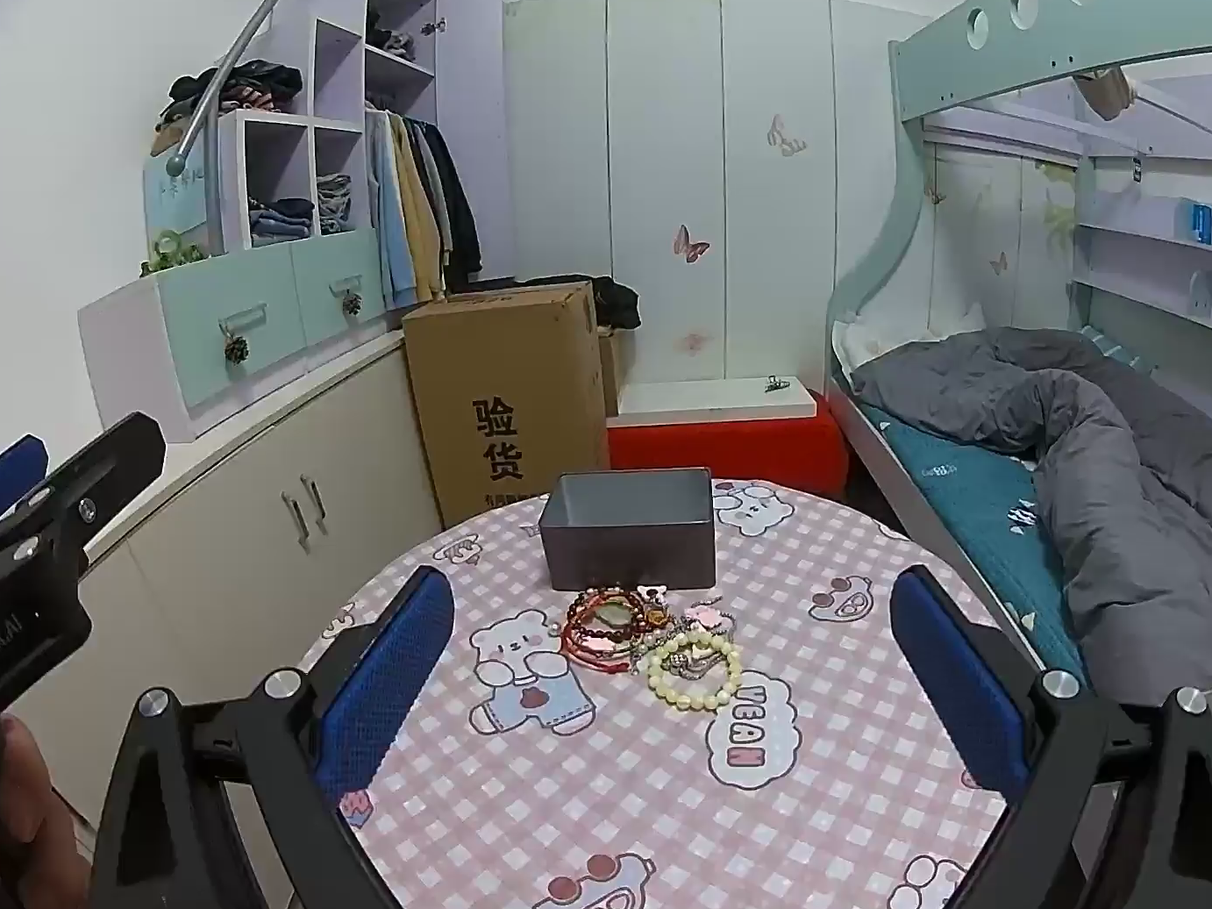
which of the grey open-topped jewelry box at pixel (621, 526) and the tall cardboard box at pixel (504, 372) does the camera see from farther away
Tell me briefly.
I think the tall cardboard box.
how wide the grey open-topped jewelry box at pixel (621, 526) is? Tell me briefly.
I'd put it at 0.140 m.
